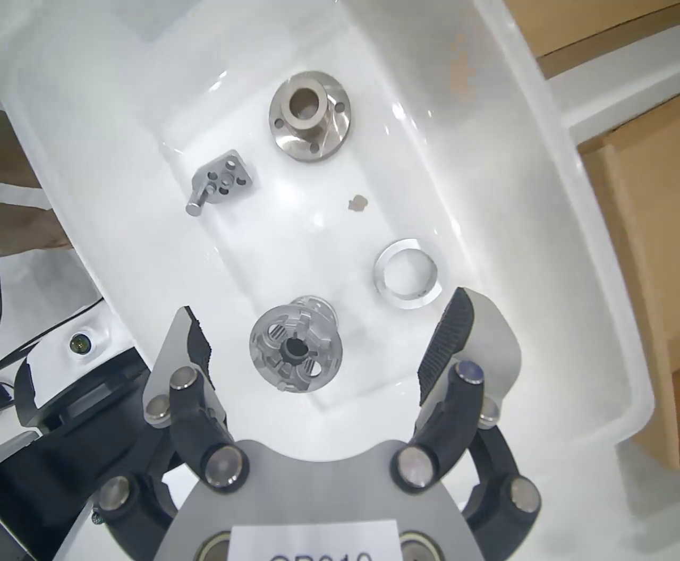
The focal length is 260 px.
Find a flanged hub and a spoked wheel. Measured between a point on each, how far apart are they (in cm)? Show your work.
Flanged hub: pixel (309, 123), depth ≈ 16.6 cm
Spoked wheel: pixel (294, 351), depth ≈ 15.9 cm
Difference in the image plane ≈ 14.7 cm
Depth difference = 16.6 - 15.9 = 0.7 cm
Straight-line distance = √(difference in the image plane² + depth difference²) = √(14.7² + 0.7²) = 14.7 cm
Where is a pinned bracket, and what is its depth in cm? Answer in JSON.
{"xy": [222, 177], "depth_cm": 18.5}
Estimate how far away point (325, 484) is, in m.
0.055
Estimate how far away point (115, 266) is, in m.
0.220
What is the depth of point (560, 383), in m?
0.199
